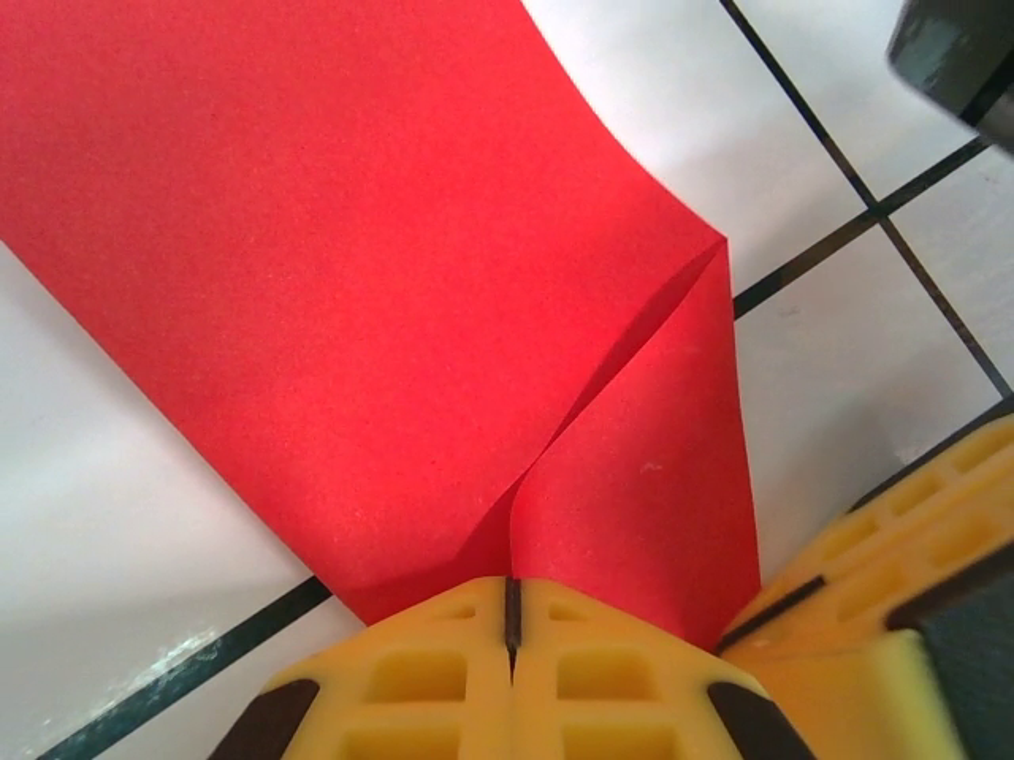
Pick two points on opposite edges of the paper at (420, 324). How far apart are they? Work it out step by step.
Physical size ≈ 11.1 cm
Endpoints: (81, 324), (732, 324)
Size in the image = 732 - 81 = 651 px
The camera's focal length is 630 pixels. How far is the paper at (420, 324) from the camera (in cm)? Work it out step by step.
Distance = focal length × physical size / size in the image = 630 × 11.1 / 651 = 10.7 cm
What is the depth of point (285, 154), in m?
0.105
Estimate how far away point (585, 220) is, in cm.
12.0
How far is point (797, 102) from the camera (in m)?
0.146
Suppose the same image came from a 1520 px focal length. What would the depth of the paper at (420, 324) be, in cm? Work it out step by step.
Distance = focal length × physical size / size in the image = 1520 × 11.1 / 651 = 25.9 cm
